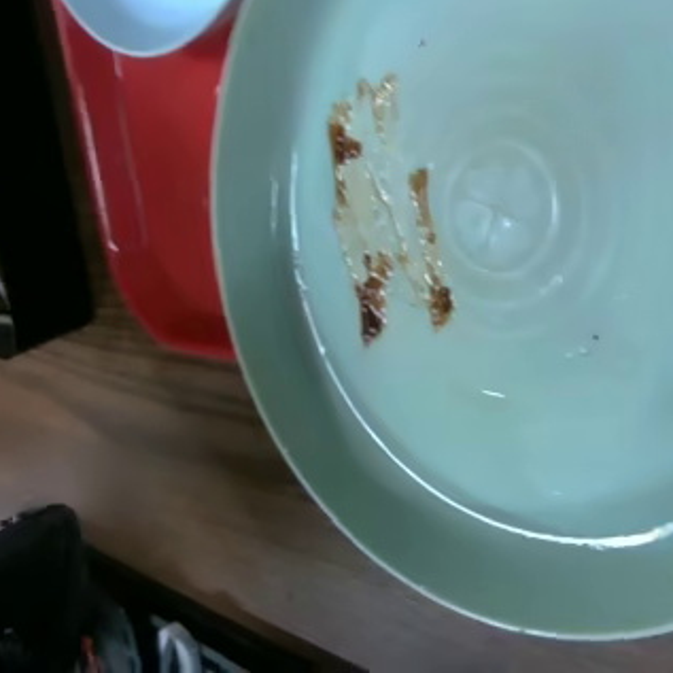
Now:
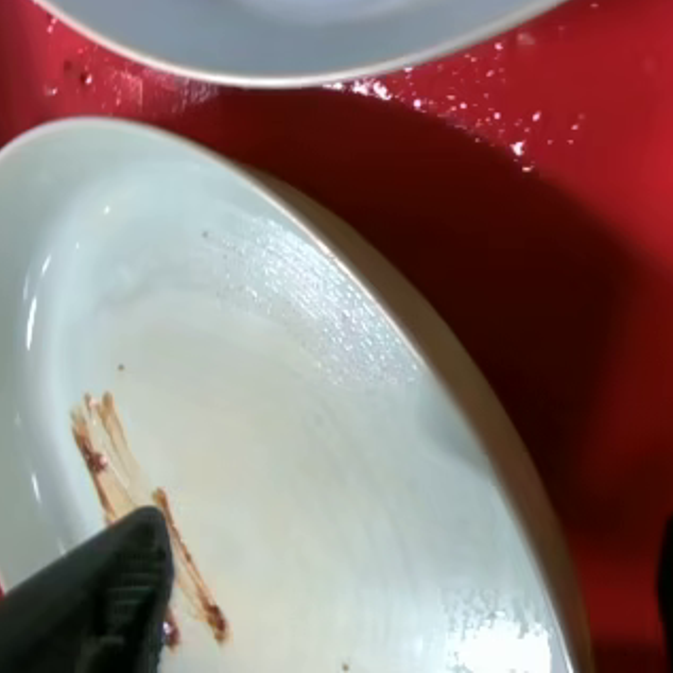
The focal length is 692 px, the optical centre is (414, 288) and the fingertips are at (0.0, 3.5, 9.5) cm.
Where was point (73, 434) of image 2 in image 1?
[328, 126]
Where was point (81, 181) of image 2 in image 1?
out of view
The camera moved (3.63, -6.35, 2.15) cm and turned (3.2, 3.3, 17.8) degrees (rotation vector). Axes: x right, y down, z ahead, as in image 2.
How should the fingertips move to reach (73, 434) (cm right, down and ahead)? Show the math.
Match in image 1: (328, 126)
Lens distortion: small
With the camera's turn undone = (328, 126) rotated by (-3.2, -3.3, -17.8) degrees = (249, 204)
Parallax in y = 204 - 434 = -230 px
Pixels from centre = 204 - 288 = -84 px
Depth = (focal length × move down - pixels from centre × move ahead) / parallax = (692 × (-6.35) - (-84) × 2.15) / (-230) = (-4394.2 - (-180.6)) / (-230) = -4213.6 / (-230) = 18.3 cm
Right of the camera = (x - centre x) × depth / focal length = (73 - 414) × 18.3 / 692 = -9.0 cm
Down from the camera = (y - centre y) × depth / focal length = (434 - 288) × 18.3 / 692 = 3.9 cm
From the fingertips = (right, down, depth) - fingertips = (-9.0, 3.9, 18.3) - (0.0, 3.5, 9.5) = (-9.0, 0.4, 8.8) cm
Between the fingers? no
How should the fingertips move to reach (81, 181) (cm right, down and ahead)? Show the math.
Match in image 1: out of view, so can't triangulate
Depth ≈ 14.1 cm
Right of the camera = (x - centre x) × depth / focal length = (81 - 414) × 14.1 / 692 = -6.8 cm
Down from the camera = (y - centre y) × depth / focal length = (181 - 288) × 14.1 / 692 = -2.2 cm
From the fingertips = (right, down, depth) - fingertips = (-6.8, -2.2, 14.1) - (0.0, 3.5, 9.5) = (-6.8, -5.7, 4.6) cm
Between the fingers? no
